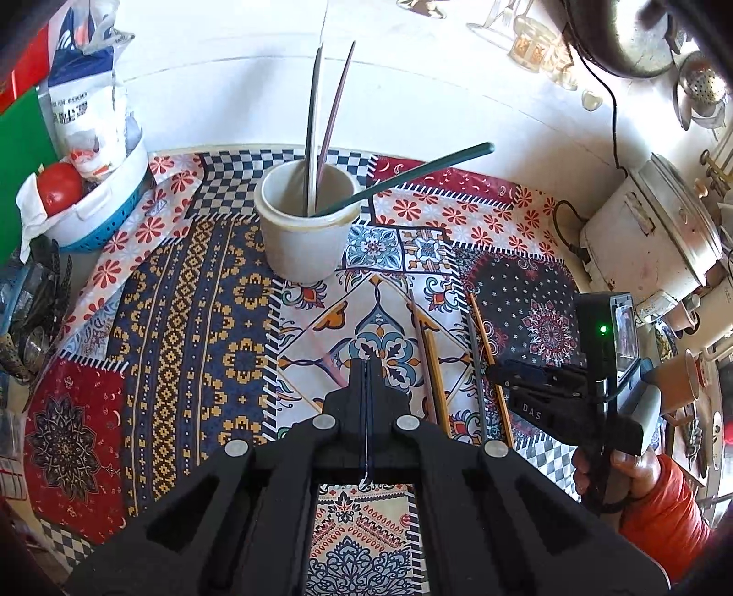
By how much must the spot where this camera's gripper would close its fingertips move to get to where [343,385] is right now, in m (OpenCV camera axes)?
(-0.021, 0.046, 0.110)

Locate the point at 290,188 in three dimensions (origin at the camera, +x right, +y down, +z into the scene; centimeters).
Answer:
(-7.2, -9.9, 24.2)

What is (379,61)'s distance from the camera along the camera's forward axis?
24.0 cm

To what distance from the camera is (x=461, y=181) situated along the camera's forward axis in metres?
0.389

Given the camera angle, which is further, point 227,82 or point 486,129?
point 486,129

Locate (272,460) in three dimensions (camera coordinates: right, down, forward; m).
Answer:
(-0.026, 0.046, 0.066)

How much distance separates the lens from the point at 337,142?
13.33 inches

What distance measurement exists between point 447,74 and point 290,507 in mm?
391

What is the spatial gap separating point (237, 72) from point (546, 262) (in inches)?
20.43

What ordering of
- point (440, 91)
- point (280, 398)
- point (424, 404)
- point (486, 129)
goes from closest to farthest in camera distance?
1. point (280, 398)
2. point (424, 404)
3. point (440, 91)
4. point (486, 129)

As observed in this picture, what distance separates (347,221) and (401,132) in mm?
205

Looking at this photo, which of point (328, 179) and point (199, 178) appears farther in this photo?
point (199, 178)

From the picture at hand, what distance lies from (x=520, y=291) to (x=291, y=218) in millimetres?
306

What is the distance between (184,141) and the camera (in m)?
0.290

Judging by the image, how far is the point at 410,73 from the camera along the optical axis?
0.833 feet

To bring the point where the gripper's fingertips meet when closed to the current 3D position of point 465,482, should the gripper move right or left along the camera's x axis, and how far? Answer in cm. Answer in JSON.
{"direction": "right", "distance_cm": 2.5}

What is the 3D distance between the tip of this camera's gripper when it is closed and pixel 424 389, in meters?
0.144

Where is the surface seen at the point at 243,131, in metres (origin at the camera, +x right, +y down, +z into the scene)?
(-0.163, -0.215, 0.301)

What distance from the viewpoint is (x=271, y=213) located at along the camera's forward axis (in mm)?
202

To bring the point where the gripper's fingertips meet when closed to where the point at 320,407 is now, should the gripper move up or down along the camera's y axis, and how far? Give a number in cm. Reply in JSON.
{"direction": "down", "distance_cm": 6.1}

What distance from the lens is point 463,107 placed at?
29.3 cm

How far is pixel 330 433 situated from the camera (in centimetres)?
7.5

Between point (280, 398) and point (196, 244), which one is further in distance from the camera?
point (196, 244)

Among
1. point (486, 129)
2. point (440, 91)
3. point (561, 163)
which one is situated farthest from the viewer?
point (561, 163)

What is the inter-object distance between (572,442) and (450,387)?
0.453 feet

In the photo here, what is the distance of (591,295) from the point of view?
14.1 cm

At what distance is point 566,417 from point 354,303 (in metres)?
0.215
